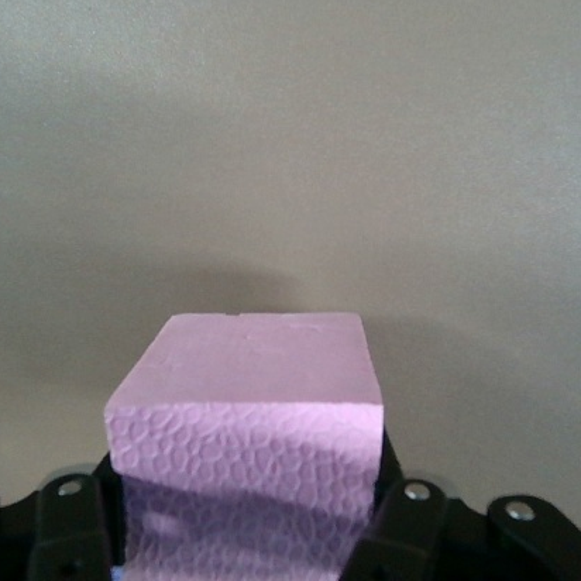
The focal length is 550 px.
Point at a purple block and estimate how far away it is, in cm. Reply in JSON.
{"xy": [243, 419], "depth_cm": 11.5}
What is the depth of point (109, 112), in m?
0.22
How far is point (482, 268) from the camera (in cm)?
22.1
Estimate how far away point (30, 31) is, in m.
0.22
